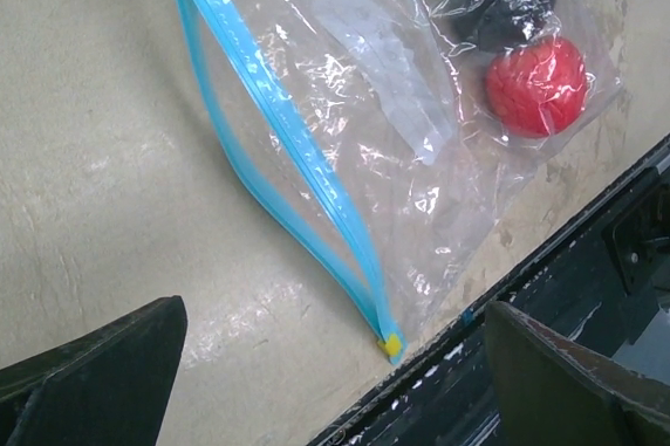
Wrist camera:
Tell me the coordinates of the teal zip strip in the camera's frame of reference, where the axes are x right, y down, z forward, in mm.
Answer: (-60, -87, 195)
